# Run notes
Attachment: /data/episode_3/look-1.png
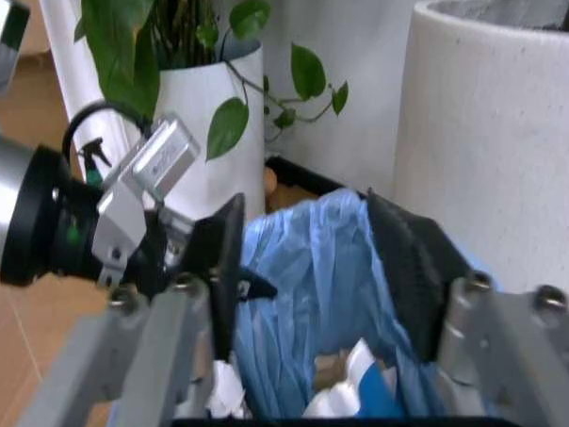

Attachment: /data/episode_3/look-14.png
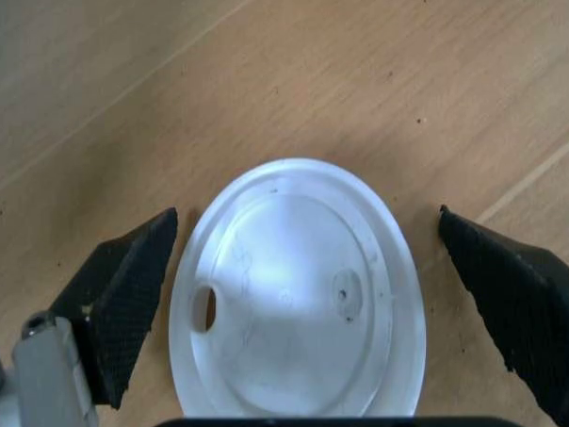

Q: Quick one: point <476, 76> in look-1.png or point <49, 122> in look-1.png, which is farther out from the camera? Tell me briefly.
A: Point <49, 122> in look-1.png.
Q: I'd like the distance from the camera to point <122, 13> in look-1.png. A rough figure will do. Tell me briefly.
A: Close to 44 cm.
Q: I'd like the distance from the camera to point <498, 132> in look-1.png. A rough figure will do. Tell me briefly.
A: Around 24 cm.
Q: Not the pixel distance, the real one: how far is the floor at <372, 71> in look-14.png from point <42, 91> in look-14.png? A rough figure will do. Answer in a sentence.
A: I get 18 cm.
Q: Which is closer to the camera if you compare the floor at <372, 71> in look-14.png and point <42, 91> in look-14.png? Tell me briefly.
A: Going with the floor at <372, 71> in look-14.png.
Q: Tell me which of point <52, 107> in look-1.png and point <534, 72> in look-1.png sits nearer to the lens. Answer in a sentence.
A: Point <534, 72> in look-1.png is closer to the camera.
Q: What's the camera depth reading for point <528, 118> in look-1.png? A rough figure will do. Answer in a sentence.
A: That's 22 cm.
